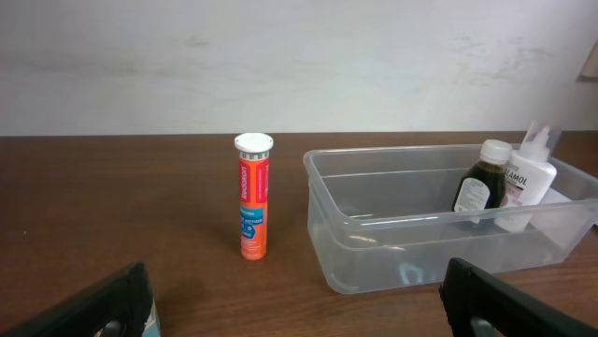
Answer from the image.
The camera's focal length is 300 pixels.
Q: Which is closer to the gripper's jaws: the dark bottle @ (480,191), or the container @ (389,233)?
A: The container
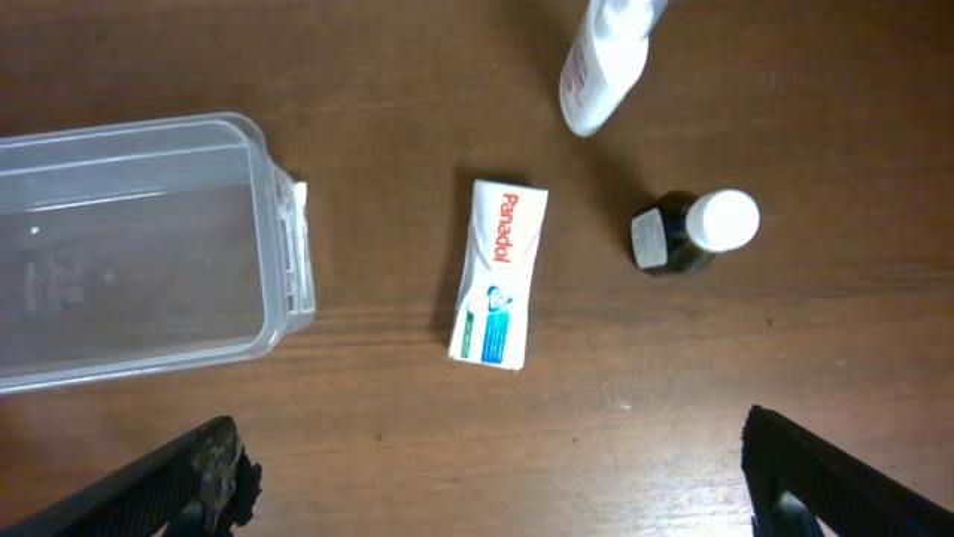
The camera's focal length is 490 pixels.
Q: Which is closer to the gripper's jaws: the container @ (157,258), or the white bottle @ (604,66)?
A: The white bottle
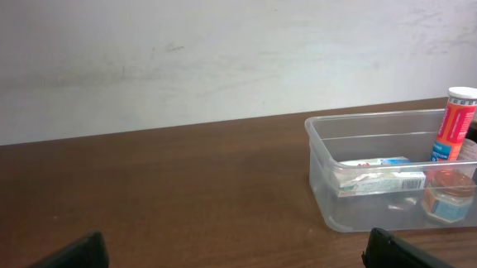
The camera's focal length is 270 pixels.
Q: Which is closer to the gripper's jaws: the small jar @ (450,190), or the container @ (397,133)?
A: The small jar
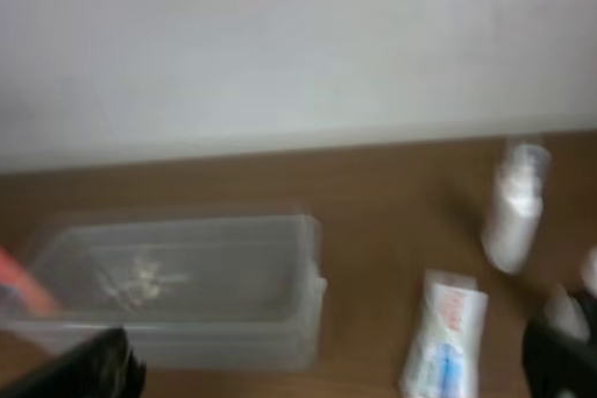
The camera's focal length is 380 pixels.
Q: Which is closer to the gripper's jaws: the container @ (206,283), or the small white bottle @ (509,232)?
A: The small white bottle
